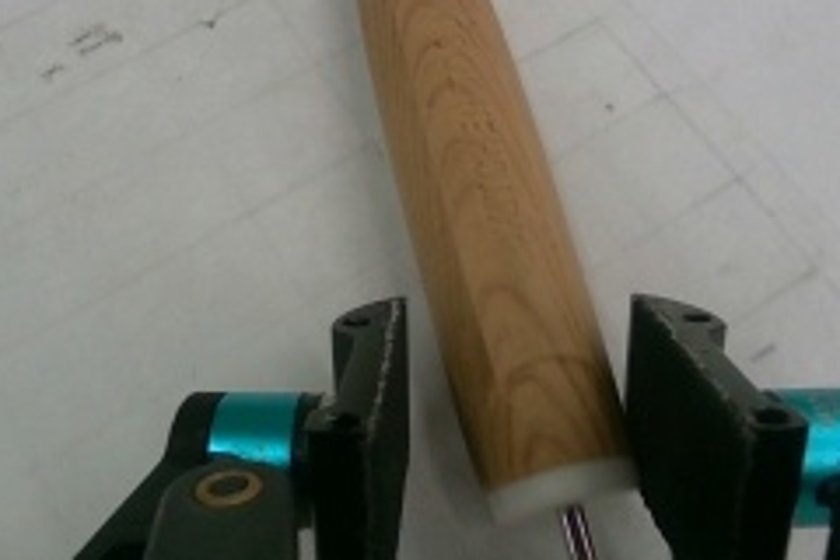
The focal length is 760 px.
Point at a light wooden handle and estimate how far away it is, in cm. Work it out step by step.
Location: (488, 232)
Edges: (409, 223), (551, 183)
Size in the image = sqrt((551 - 409)^2 + (223 - 183)^2) = 148 px
Physical size: about 2.2 cm
Distance = focal length * physical size / size in the image = 760 * 2.2 / 148 = 11.3 cm
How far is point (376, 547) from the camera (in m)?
0.074
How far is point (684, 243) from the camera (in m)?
0.123
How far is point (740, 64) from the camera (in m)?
0.134
